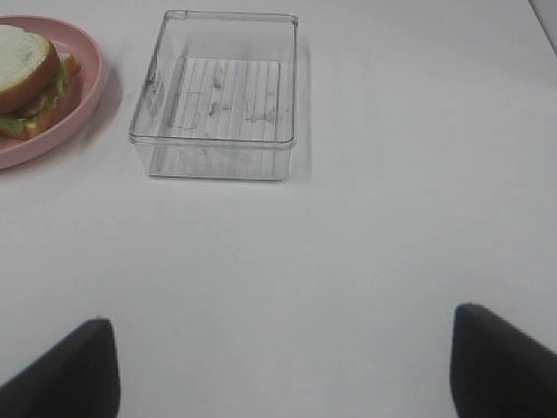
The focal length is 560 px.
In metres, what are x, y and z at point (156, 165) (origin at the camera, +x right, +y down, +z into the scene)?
(-0.102, -0.036, 0.467)

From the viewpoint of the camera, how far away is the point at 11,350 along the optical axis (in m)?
0.375

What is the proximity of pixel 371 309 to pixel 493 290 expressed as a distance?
0.303ft

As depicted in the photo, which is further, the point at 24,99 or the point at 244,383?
the point at 24,99

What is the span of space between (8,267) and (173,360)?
148 millimetres

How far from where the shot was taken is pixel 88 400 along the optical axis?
10.2 cm

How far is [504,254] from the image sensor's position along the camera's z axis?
1.417 feet

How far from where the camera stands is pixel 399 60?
59.0 centimetres

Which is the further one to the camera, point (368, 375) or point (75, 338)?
point (368, 375)

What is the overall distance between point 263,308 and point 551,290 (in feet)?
0.689

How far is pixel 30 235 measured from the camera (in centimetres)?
43.6

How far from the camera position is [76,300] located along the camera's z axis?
40.0 cm

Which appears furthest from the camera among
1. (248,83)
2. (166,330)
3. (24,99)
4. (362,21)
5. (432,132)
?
(362,21)

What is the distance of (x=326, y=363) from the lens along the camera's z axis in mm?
372

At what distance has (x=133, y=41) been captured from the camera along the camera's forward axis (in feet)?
1.980

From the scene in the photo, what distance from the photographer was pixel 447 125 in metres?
0.525

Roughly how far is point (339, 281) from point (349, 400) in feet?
0.288

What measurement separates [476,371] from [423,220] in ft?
1.159

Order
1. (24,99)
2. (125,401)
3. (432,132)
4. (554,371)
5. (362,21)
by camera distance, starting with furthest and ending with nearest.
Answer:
1. (362,21)
2. (432,132)
3. (24,99)
4. (125,401)
5. (554,371)

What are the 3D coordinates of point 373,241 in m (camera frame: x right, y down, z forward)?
(0.074, 0.025, 0.438)

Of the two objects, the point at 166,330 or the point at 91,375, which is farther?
the point at 166,330

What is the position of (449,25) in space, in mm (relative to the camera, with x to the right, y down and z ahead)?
(191, -205, 631)

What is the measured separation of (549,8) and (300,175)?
0.364 metres
